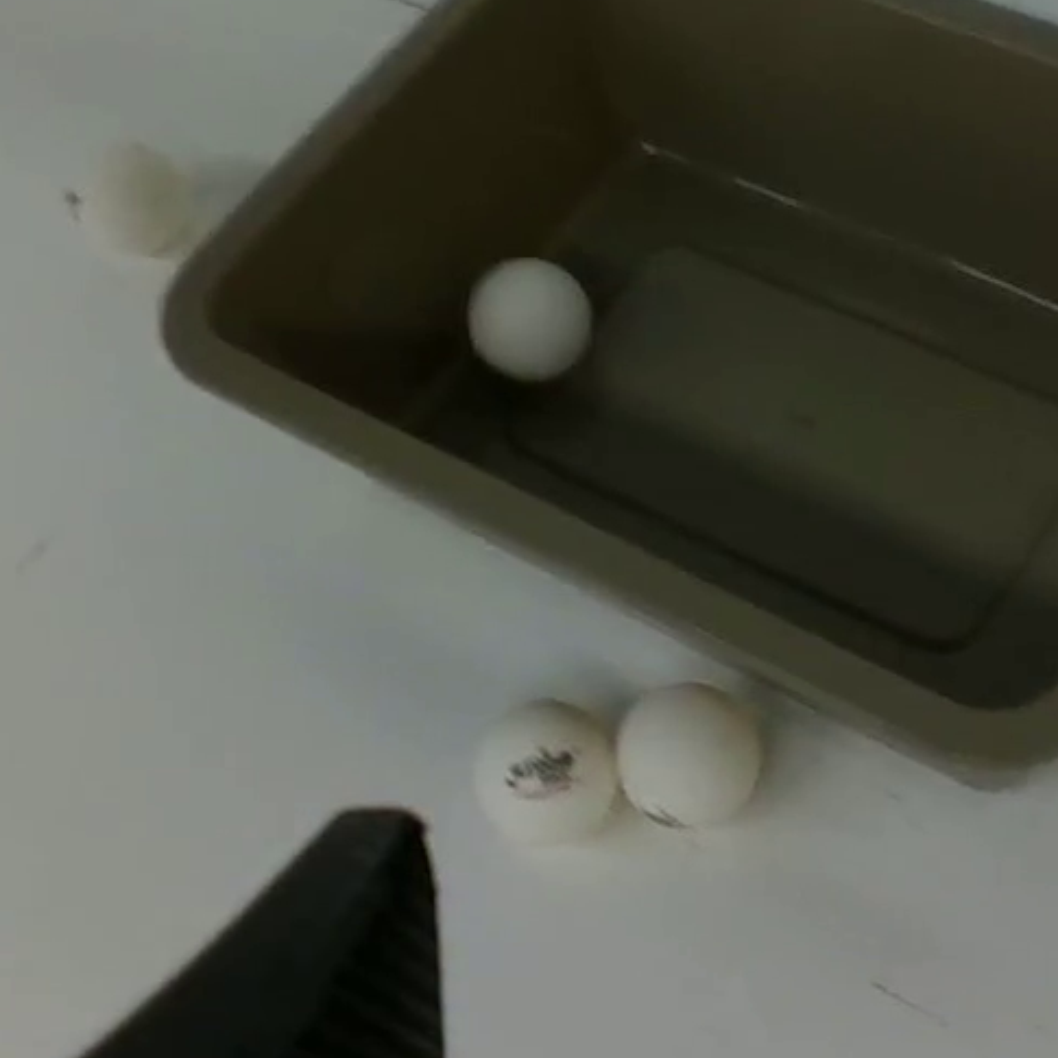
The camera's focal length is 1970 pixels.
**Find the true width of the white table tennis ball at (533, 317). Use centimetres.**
Roughly 4.0 centimetres

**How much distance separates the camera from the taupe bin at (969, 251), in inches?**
Roughly 26.4 inches

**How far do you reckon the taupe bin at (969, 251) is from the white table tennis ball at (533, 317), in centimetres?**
Roughly 15.0 centimetres

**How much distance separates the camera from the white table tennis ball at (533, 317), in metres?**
Roughly 0.640 metres

